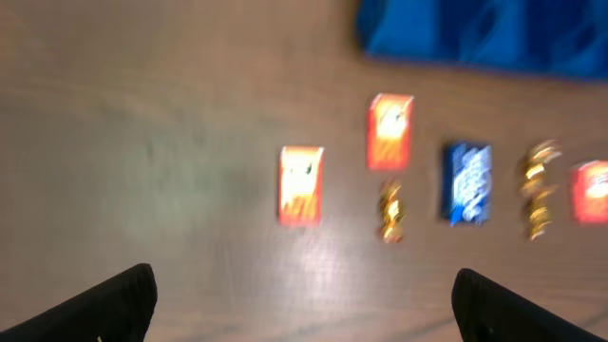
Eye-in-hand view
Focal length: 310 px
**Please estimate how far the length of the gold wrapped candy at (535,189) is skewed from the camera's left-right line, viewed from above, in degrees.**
Roughly 78°

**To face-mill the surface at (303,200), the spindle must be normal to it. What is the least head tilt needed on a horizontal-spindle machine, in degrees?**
Roughly 90°

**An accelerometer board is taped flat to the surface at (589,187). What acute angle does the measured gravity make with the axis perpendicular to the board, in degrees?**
Roughly 1°

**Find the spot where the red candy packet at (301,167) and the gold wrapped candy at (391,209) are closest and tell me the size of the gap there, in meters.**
Roughly 0.060 m

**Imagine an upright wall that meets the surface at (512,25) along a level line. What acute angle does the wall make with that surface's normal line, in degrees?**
Roughly 2°

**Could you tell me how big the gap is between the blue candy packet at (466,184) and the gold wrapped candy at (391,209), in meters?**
Roughly 0.043 m

